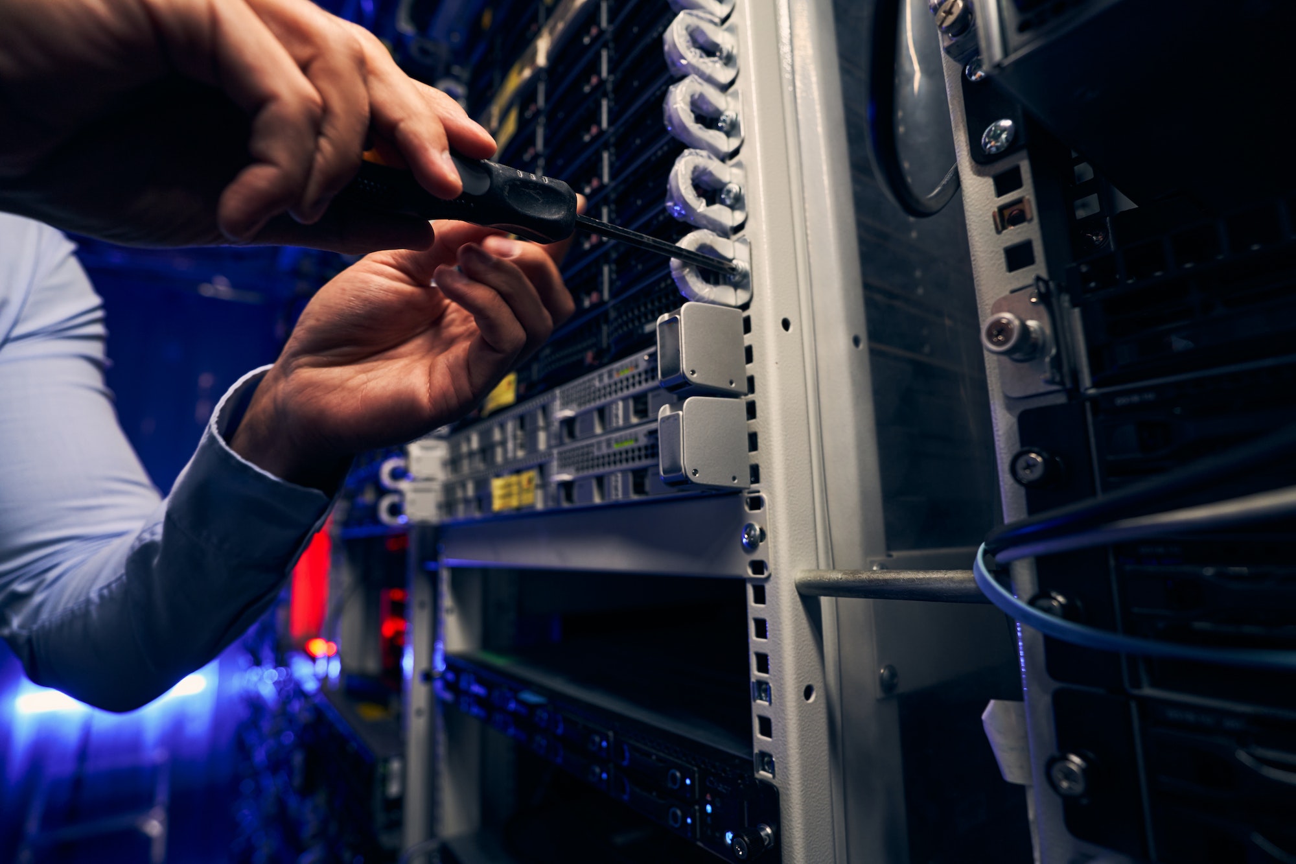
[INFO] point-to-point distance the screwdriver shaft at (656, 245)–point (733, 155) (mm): 104
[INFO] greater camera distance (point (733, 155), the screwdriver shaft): point (733, 155)
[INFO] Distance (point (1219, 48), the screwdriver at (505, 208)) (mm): 257
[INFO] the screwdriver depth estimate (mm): 307
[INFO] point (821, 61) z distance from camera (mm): 455
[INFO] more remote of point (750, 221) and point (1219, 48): point (750, 221)
